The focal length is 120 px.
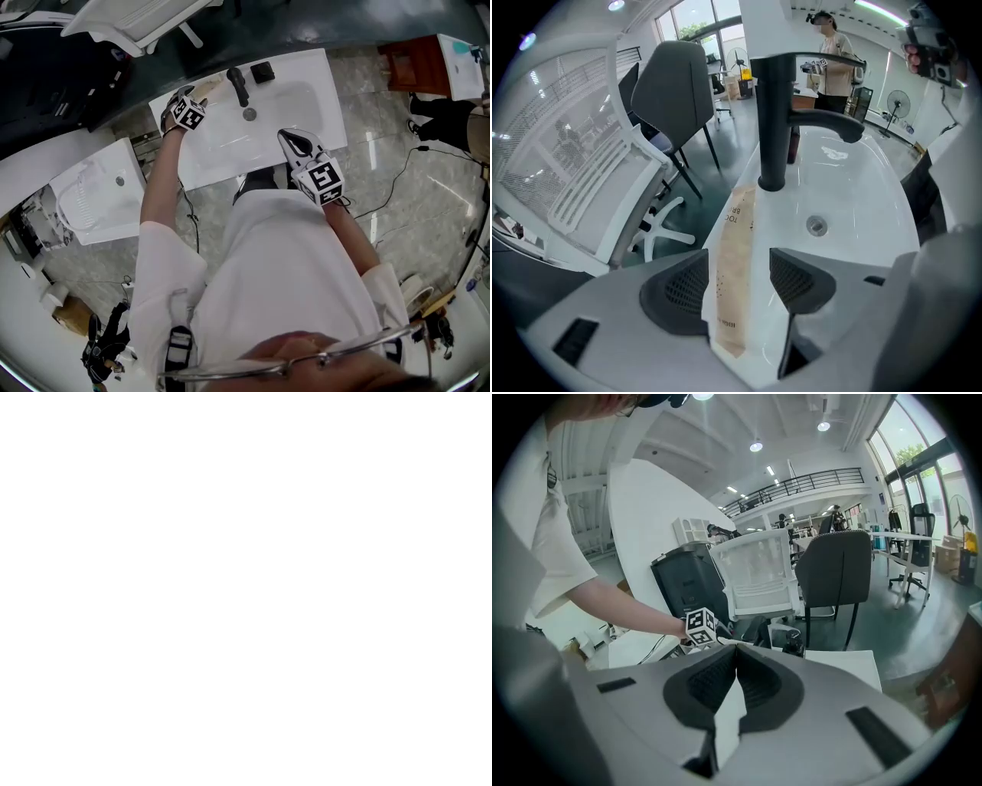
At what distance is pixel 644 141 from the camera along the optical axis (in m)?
0.341

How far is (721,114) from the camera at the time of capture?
202.6 cm

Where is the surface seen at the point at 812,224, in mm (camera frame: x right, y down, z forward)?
(188, 77, 261)

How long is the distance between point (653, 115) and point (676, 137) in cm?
13.0

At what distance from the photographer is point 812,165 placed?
295 mm

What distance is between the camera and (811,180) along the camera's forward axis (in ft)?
0.967

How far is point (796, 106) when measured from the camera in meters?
0.926

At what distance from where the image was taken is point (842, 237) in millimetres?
228

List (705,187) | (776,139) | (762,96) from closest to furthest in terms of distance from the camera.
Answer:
1. (762,96)
2. (776,139)
3. (705,187)

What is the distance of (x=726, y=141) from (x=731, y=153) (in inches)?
10.81

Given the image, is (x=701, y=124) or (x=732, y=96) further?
(x=732, y=96)

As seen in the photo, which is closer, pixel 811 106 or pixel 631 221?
pixel 631 221

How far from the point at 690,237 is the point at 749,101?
137.19 inches

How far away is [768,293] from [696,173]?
99.0 centimetres

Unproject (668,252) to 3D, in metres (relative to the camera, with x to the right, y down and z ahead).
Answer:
(-0.408, 0.337, 0.562)

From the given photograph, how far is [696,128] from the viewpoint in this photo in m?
0.515

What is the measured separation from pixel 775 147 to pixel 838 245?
288 millimetres

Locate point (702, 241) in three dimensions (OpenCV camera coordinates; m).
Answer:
(-0.201, 0.260, 0.596)

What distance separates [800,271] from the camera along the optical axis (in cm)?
5.3

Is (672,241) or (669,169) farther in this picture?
(672,241)

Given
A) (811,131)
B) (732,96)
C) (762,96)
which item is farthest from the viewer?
(732,96)

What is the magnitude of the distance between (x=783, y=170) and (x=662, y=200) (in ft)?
3.104

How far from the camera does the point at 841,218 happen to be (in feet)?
0.824
